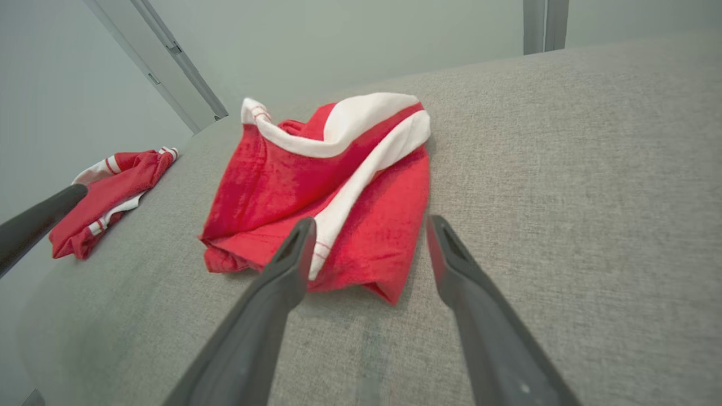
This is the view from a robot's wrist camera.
**Which one is closer up, the spot at pixel 135,388 or the spot at pixel 64,239? Reply in plain English.**
The spot at pixel 135,388 is closer.

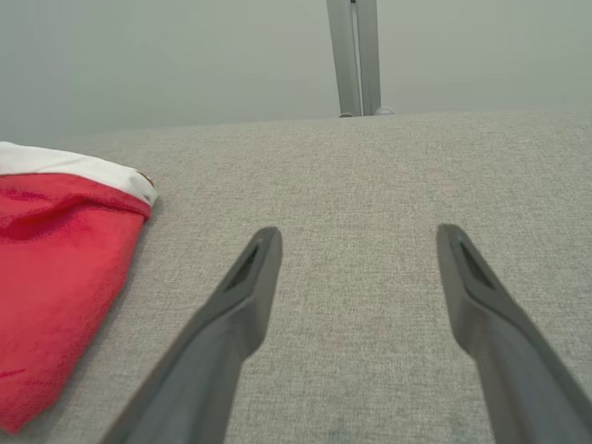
**Which one is closer up, the spot at pixel 529,206 or the spot at pixel 227,359? Reply in plain English.**
The spot at pixel 227,359 is closer.

